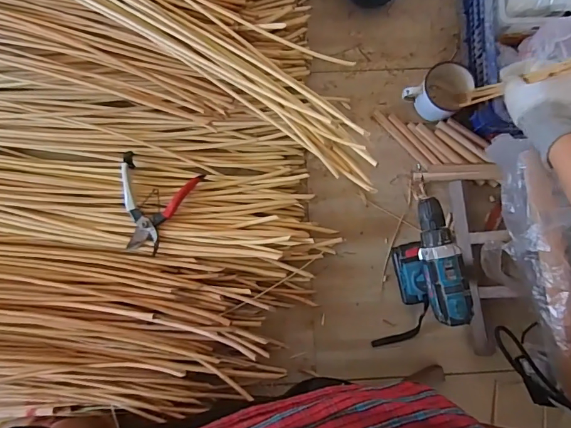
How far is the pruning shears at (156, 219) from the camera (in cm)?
75.0
